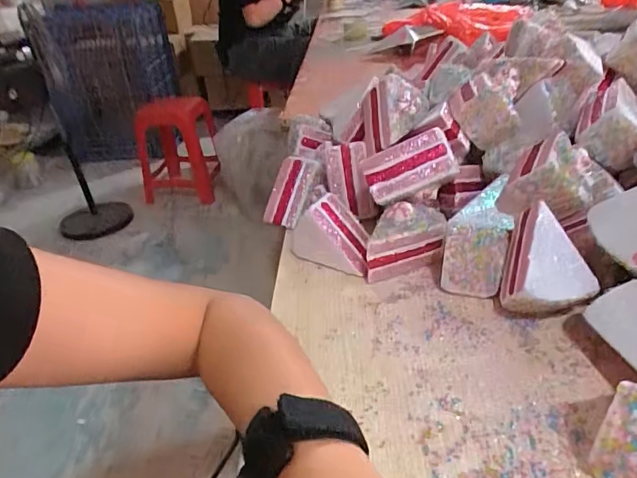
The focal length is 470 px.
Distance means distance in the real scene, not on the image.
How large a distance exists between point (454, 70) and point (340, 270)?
0.288 metres

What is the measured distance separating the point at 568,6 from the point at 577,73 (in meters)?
1.728

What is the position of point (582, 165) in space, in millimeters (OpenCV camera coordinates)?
(238, -66, 420)

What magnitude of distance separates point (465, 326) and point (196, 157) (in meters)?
2.327

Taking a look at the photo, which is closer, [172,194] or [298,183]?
[298,183]

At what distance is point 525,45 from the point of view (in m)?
0.605

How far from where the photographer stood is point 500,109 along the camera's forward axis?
48.6 centimetres

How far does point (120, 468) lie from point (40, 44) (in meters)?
1.794

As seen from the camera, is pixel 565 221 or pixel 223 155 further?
pixel 223 155

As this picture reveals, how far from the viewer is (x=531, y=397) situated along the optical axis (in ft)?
1.114

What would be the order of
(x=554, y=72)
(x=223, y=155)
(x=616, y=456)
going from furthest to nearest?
(x=223, y=155), (x=554, y=72), (x=616, y=456)

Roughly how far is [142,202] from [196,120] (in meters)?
0.533

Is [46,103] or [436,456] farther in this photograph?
[46,103]

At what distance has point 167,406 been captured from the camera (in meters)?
1.225

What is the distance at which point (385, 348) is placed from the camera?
389 millimetres

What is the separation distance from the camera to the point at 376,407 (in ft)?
1.128

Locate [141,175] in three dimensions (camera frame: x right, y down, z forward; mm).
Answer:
(-935, -333, 2525)

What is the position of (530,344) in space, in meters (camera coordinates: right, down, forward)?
(0.173, 0.086, 0.382)

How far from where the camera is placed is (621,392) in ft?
0.892

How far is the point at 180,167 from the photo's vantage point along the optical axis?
8.660 feet

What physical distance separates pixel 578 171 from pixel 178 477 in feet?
3.379

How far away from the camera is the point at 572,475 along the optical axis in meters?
0.288

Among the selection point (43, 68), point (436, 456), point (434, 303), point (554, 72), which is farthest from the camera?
point (43, 68)
